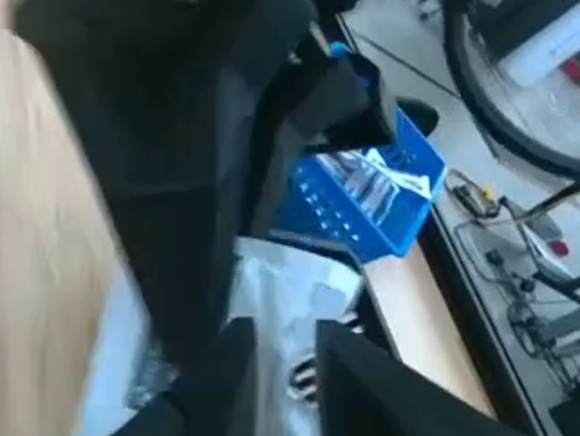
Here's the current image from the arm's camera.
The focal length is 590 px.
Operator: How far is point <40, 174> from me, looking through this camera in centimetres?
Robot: 23.1 cm
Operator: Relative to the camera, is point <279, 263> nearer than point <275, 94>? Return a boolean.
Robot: true
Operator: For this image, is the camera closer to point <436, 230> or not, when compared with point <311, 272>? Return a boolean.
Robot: false
